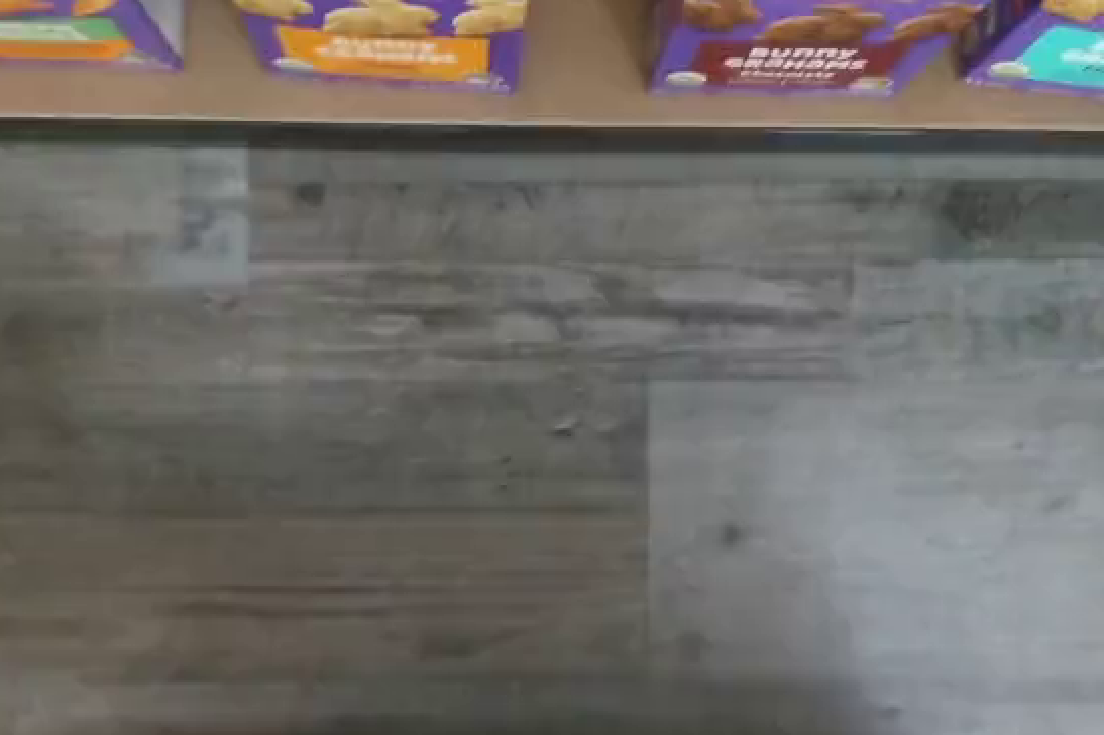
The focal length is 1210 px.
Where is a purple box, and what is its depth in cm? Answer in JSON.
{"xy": [449, 35], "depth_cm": 59.3}
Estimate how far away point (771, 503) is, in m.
0.753
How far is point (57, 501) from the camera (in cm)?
74.4
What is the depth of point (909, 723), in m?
0.755
